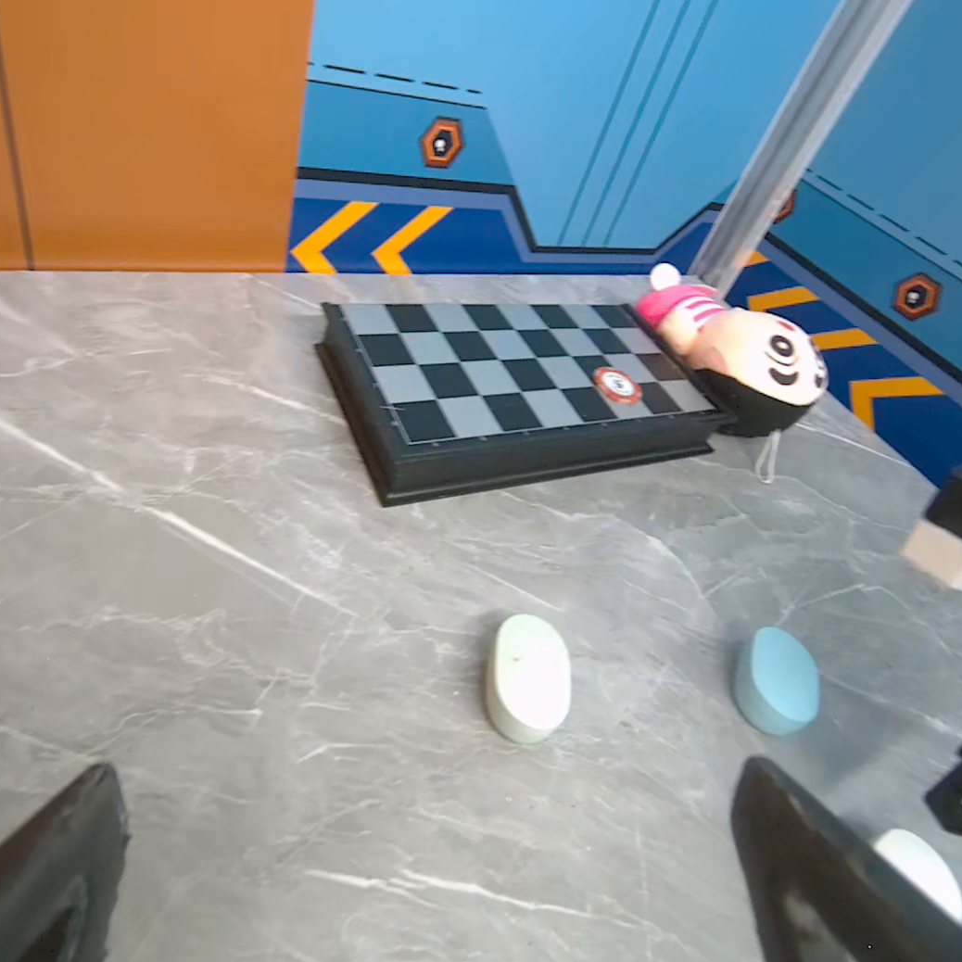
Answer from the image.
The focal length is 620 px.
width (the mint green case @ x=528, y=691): 0.046m
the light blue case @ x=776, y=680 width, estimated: 0.051m
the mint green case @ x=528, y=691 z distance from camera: 0.308m
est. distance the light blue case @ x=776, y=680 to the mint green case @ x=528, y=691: 0.158m
